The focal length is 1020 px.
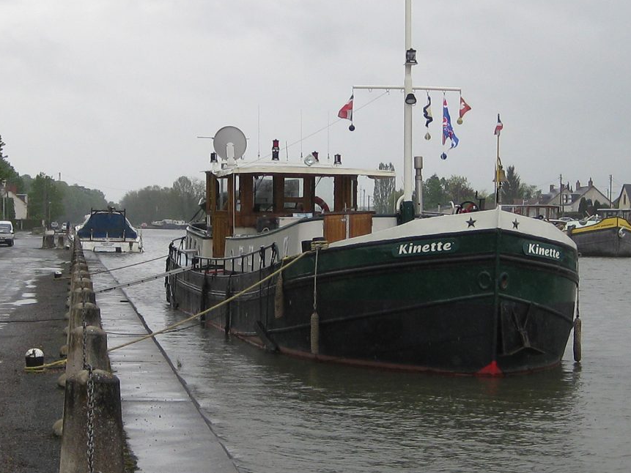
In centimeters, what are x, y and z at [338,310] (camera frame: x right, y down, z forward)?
(32, 101, 1400)

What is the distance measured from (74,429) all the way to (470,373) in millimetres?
8030

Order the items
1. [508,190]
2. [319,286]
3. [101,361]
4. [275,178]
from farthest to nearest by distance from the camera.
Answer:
[508,190] > [275,178] > [319,286] > [101,361]

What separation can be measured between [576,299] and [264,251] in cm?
487

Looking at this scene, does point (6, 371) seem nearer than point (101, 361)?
No

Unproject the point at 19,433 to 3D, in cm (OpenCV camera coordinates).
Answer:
(-251, 167, 867)

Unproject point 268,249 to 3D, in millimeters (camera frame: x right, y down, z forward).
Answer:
(-760, 208, 16531)

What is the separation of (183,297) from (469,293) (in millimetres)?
13108

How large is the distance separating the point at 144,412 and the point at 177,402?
0.69m

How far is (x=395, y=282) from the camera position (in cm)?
1329

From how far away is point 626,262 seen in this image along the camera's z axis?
2607 inches

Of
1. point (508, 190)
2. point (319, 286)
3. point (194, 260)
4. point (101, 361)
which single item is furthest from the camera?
point (508, 190)

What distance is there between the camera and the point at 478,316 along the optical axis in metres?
13.0

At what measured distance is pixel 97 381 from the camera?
20.2 feet

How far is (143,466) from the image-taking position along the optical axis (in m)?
7.77

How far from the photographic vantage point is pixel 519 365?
45.2 ft

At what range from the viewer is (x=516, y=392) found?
43.1ft

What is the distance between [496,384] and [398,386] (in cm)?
131

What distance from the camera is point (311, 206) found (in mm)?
18223

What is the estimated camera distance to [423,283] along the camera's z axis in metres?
13.1

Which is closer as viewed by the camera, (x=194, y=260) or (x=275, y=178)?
(x=275, y=178)

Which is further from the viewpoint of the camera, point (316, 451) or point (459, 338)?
point (459, 338)

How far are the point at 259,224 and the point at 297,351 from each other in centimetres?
333
